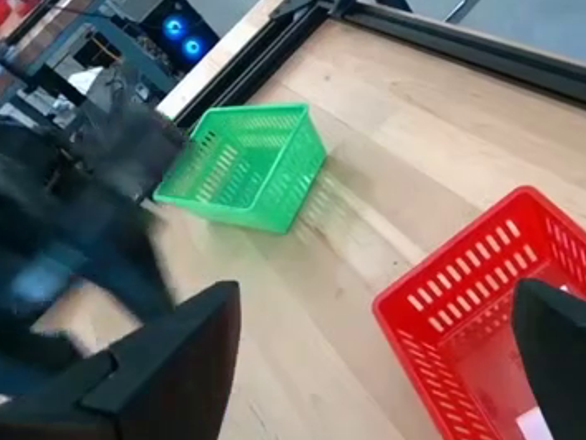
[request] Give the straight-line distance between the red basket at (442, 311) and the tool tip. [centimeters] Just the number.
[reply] 22.5
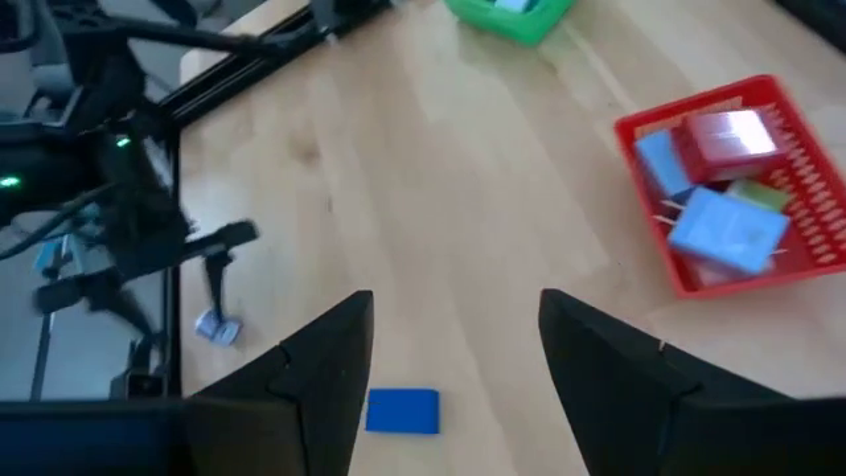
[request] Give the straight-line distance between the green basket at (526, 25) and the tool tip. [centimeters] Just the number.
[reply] 43.0
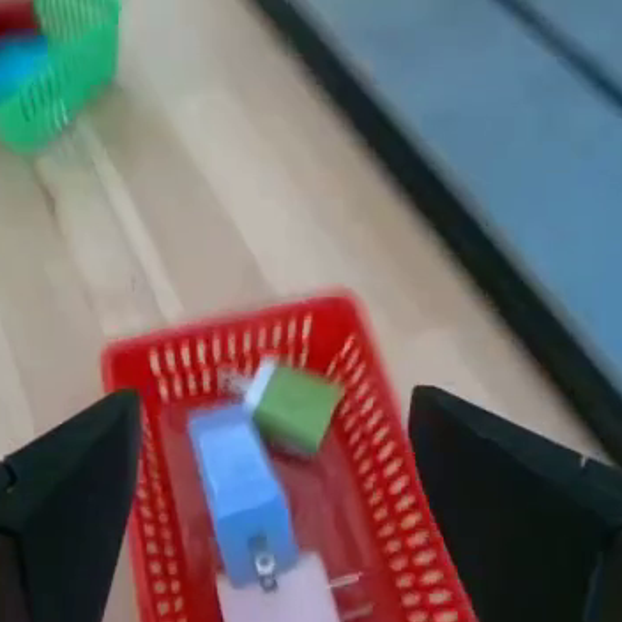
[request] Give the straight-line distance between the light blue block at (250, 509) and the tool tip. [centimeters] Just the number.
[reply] 10.8
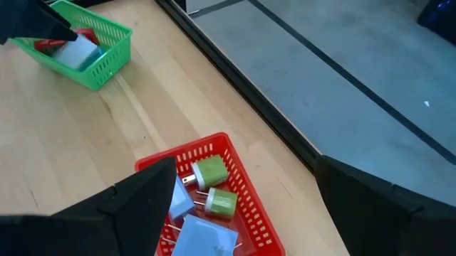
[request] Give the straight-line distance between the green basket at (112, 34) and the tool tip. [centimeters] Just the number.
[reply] 39.0
